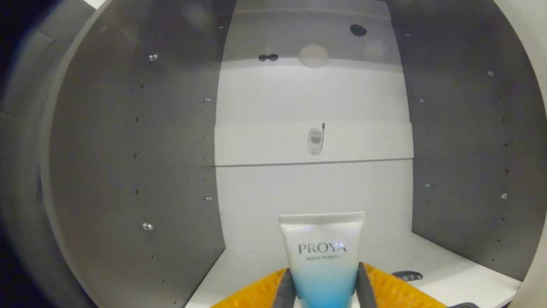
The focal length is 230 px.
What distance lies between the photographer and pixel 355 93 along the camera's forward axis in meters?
0.390

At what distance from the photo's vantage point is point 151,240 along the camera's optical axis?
0.173m

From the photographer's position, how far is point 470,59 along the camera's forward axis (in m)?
0.185

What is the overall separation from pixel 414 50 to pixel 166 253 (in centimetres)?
53.3

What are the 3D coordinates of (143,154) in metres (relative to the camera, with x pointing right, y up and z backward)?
(-0.123, 0.000, -0.182)

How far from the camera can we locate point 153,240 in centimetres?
17.6

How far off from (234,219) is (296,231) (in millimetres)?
285

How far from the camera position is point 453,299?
0.124 metres

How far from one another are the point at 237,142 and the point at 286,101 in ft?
0.401

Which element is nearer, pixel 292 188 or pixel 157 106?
pixel 157 106

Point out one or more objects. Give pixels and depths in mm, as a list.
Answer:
- open grey cabinet (157, 150): 210 mm

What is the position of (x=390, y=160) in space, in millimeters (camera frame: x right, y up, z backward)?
(218, -14, -373)

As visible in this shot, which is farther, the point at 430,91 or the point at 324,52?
the point at 324,52

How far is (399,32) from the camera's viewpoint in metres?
0.372

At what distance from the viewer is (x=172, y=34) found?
0.669ft

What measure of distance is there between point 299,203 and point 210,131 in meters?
0.211

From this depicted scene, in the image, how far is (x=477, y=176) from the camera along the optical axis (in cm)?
19.5

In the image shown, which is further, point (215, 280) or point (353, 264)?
point (215, 280)
